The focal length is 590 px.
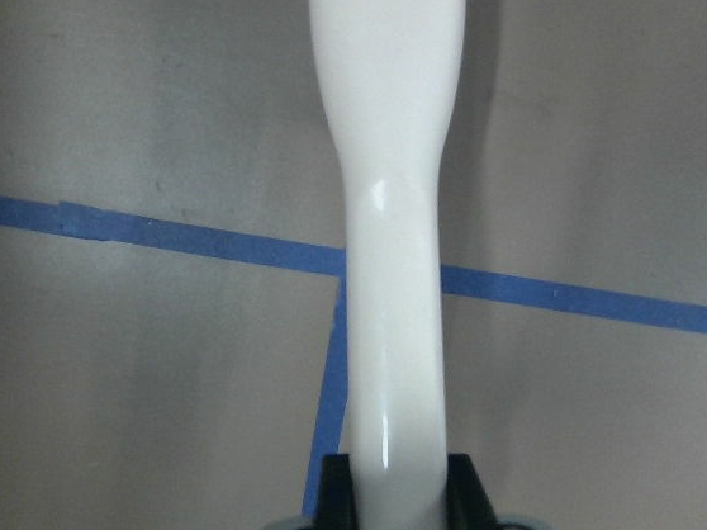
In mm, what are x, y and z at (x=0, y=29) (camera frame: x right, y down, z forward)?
(-111, -74, 187)

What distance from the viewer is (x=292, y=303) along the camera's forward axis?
0.672 feet

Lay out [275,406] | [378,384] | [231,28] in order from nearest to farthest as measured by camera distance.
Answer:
[378,384], [231,28], [275,406]

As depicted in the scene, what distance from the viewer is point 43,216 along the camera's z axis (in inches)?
7.76

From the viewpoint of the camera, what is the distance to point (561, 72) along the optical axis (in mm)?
195

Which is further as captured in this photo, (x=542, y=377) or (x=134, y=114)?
(x=542, y=377)

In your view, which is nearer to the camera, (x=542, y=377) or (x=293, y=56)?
(x=293, y=56)

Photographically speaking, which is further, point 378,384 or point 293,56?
point 293,56

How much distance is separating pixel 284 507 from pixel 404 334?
0.116 m

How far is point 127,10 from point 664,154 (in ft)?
0.599

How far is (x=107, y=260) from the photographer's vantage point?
7.89 inches

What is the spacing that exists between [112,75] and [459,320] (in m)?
0.141

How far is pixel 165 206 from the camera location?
0.649ft

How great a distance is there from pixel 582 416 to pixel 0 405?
211mm

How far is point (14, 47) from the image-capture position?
18.8 cm

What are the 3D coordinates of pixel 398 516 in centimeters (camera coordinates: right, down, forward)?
(1.0, 5.8, 13.4)

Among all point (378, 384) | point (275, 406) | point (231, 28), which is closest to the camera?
point (378, 384)

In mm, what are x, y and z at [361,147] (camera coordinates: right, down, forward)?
(2, -28, 142)

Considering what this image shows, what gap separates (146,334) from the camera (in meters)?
0.205

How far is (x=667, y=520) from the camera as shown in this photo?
0.739 feet

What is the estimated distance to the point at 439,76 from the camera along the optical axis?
0.471 ft

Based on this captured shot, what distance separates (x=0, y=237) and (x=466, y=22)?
0.170 m

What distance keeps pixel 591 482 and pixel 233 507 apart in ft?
0.444
